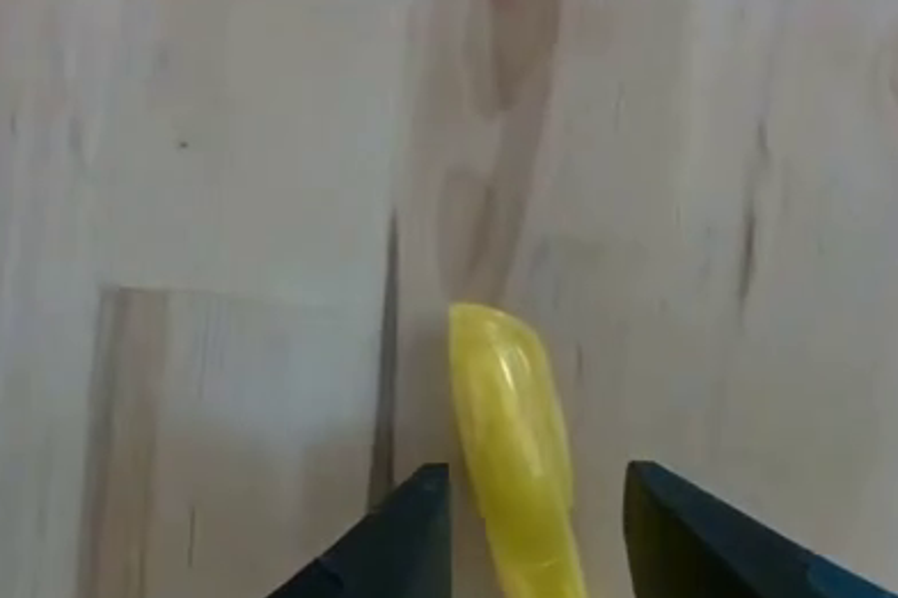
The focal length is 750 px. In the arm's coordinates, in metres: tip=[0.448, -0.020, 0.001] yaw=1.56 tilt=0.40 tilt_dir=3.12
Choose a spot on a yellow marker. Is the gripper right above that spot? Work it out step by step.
Yellow marker: at (521, 484)
Where the gripper would land: (552, 498)
Offset right in the picture ≈ -0.005 m
Offset up in the picture ≈ 0.002 m
Picture right, in the arm's axes = (cos(yaw), sin(yaw)) = (cos(1.56), sin(1.56)) = (0.011, 1.000)
Picture up, in the arm's axes = (-sin(yaw), cos(yaw)) = (-1.000, 0.011)
Move = offset right · picture right + offset up · picture up = -0.005 · (0.011, 1.000) + 0.002 · (-1.000, 0.011) = (-0.002, -0.005) m
Target = tip + move = (0.448, -0.020) + (-0.002, -0.005) = (0.446, -0.025) m
Length of the move = √((-0.002)² + (-0.005)²) = 0.005 m
Lined up (within 0.02 m)? 0.005 < 0.02, so yes
